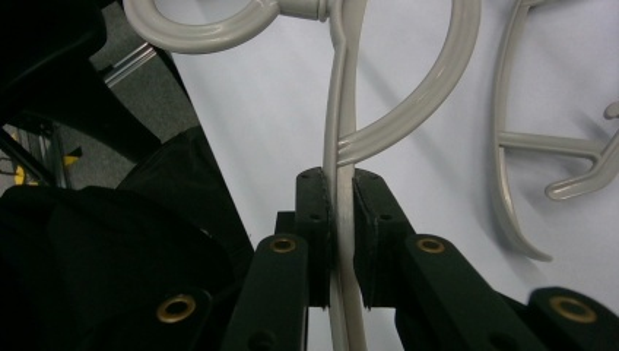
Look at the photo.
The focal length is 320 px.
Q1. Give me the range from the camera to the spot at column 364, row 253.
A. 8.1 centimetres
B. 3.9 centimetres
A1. A

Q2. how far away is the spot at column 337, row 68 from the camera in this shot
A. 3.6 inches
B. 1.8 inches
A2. A

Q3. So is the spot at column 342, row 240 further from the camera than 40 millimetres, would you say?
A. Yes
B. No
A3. A

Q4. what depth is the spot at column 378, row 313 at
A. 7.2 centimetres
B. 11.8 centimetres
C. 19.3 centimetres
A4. C

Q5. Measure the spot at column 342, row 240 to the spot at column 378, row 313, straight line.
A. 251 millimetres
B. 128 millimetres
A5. B

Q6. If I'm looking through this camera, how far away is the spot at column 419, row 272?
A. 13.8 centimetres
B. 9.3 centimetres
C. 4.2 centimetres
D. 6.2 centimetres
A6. D

